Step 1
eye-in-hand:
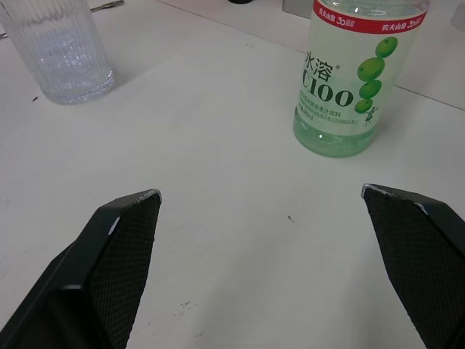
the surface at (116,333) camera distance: 6.6 cm
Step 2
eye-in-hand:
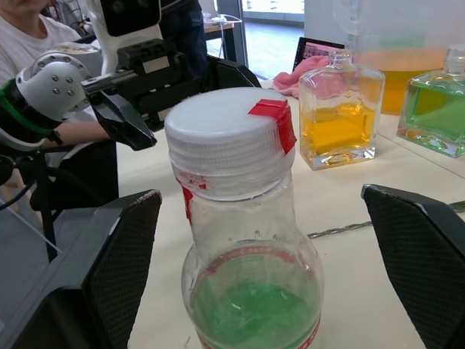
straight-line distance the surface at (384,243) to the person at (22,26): 113.5 cm
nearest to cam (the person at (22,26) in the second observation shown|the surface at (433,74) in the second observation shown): the surface at (433,74) in the second observation shown
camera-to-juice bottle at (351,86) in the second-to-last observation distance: 18.0 cm
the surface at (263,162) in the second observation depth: 7.8 cm
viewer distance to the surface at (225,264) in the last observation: 11.4 cm
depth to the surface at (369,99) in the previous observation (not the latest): 18.7 cm
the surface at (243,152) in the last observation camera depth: 7.5 cm
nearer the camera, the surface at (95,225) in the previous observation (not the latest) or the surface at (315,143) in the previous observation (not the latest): the surface at (95,225) in the previous observation (not the latest)
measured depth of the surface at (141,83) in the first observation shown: 29.2 cm
